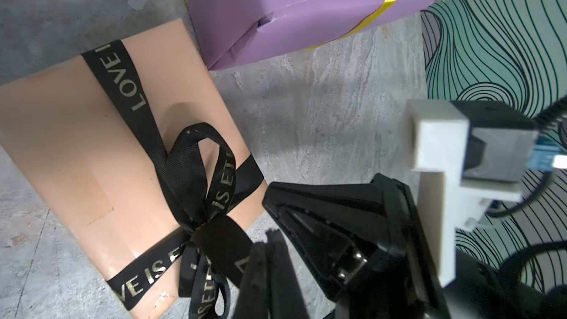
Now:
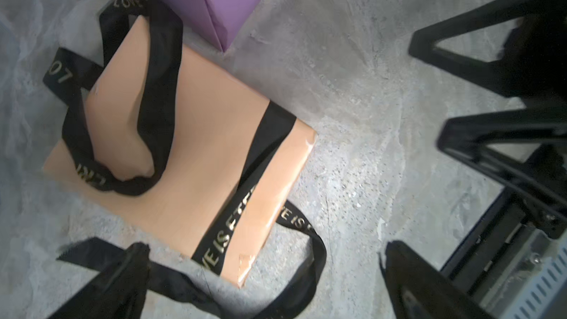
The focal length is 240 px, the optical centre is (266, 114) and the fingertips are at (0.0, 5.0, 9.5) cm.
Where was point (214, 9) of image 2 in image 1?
[247, 44]
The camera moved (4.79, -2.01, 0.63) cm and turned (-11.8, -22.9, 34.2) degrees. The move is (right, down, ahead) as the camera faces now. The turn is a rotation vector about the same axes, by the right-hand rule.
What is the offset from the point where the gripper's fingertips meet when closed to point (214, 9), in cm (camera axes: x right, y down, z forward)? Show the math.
Match in image 1: (247, 44)
Lens distortion: small
Without the rotation = (247, 44) rotated by (11.8, 22.9, -34.2) degrees = (286, -16)
Shift in x = 286 - 214 = 72 px
Pixels from centre = 286 - 266 = 20 px
Depth = (focal length × move right - pixels from centre × move ahead) / shift = (240 × 4.79 - 20 × 0.63) / 72 = (1149.6 - 12.6) / 72 = 1137 / 72 = 15.8 cm
Right of the camera ≈ -3.5 cm
Down from the camera ≈ -6.5 cm
From the fingertips = (right, down, depth) - fingertips = (-3.5, -6.5, 15.8) - (0.0, 5.0, 9.5) = (-3.5, -11.5, 6.3) cm
Between the fingers? no
